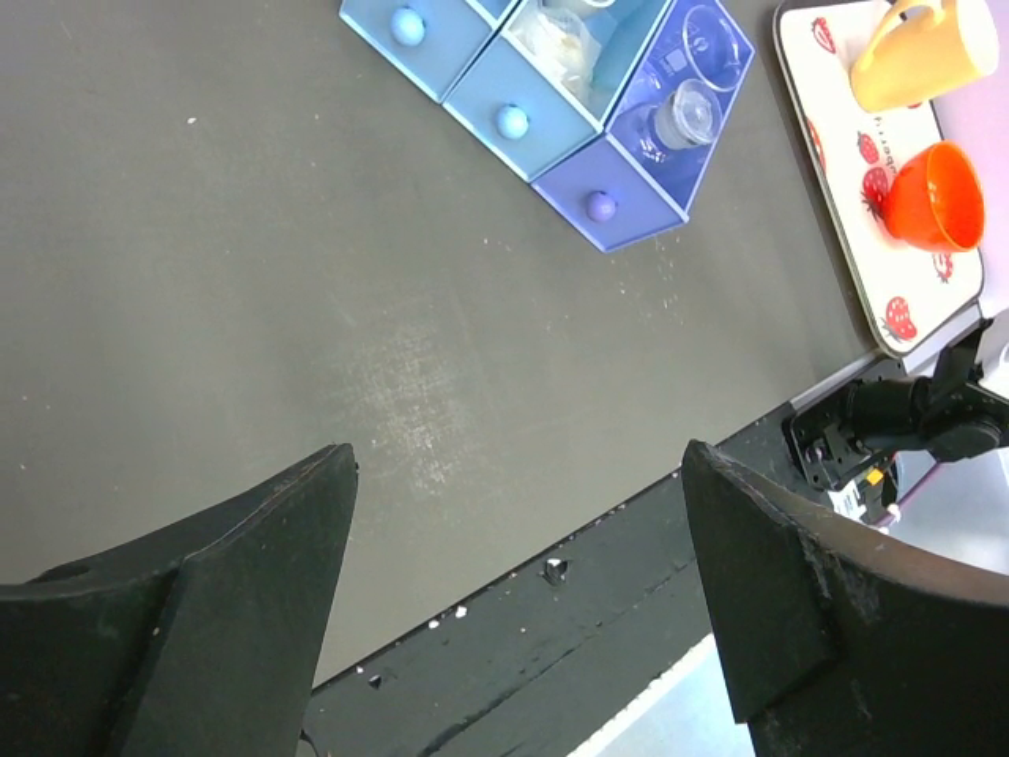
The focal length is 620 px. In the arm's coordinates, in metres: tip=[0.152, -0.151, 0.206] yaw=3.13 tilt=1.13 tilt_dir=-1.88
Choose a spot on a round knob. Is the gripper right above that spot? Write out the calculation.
Round knob: pixel (407, 30)
Spot straight below the gripper: (320, 473)
Gap right in the image ≈ 0.020 m
Gap up in the image ≈ 0.230 m
Image right, in the arm's axes = (cos(yaw), sin(yaw)) = (cos(3.13), sin(3.13)) = (-1.000, 0.012)
Image up, in the arm's axes = (-sin(yaw), cos(yaw)) = (-0.012, -1.000)
Move = gap right × image right + gap up × image up = 0.020 × (-1.000, 0.012) + 0.230 × (-0.012, -1.000) = (-0.023, -0.230) m
Target = tip + move = (0.152, -0.151) + (-0.023, -0.230) = (0.129, -0.381) m
Length of the move = √((-0.023)² + (-0.230)²) = 0.231 m
Lined up (within 0.02 m)? 0.231 ≥ 0.02, so no
